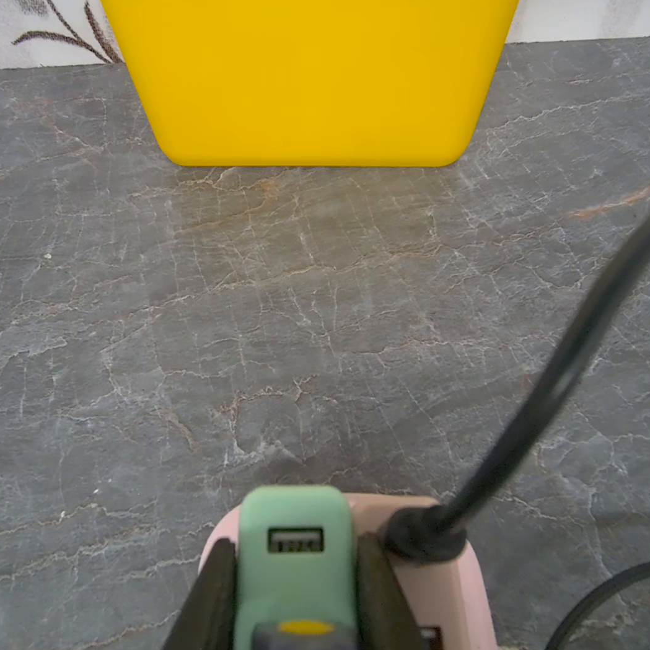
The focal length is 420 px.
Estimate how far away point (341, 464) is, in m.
0.19
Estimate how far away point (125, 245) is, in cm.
25.8
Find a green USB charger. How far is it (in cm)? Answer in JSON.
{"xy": [295, 544], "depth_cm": 8.5}
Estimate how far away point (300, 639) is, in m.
0.07
